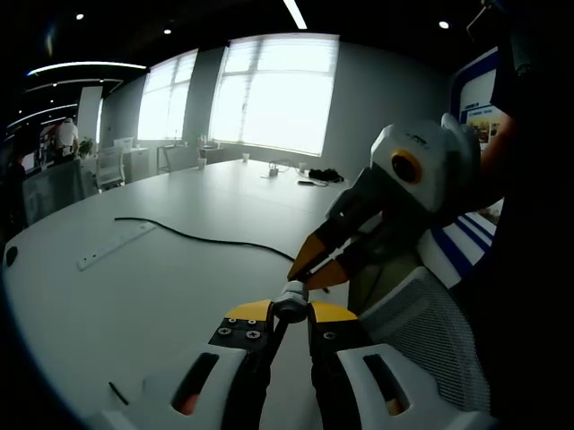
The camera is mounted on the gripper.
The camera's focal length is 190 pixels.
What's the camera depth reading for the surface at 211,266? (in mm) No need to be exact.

Around 394 mm.

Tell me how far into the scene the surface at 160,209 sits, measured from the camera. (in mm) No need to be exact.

It's about 595 mm away.

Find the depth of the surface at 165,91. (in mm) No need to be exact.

Maybe 2685 mm.

